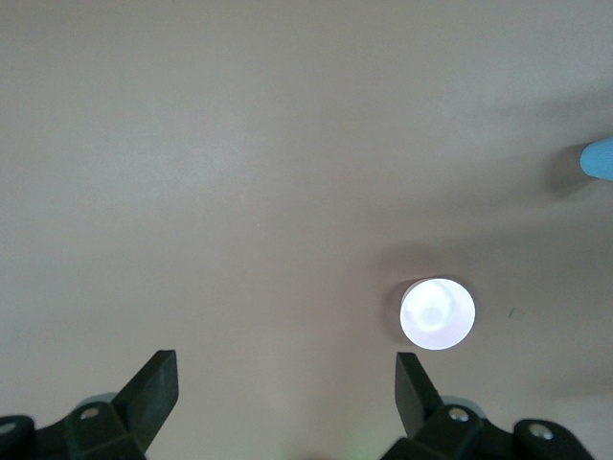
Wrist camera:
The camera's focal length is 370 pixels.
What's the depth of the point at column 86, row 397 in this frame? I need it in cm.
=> 67.8
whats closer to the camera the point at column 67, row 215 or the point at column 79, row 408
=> point at column 79, row 408
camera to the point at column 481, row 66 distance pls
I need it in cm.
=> 56.8
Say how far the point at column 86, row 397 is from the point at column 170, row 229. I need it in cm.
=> 36.1
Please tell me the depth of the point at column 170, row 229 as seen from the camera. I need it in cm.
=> 62.0
